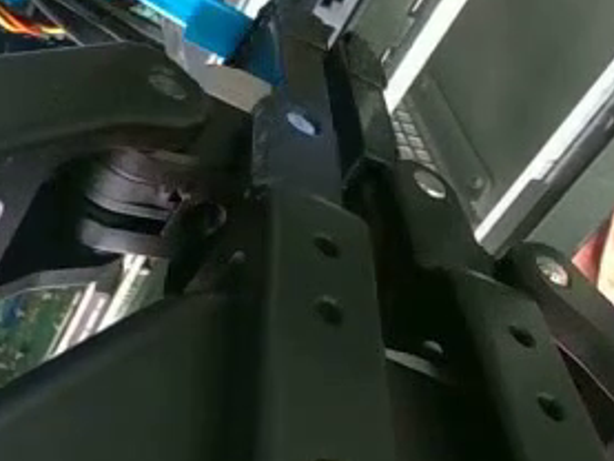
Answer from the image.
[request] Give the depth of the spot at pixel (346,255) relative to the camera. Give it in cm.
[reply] 9
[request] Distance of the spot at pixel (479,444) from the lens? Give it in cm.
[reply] 9
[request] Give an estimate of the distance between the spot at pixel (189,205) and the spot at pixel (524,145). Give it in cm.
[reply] 14
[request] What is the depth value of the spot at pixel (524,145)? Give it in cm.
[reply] 23
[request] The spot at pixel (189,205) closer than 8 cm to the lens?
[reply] No
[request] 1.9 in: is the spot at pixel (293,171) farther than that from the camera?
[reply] Yes
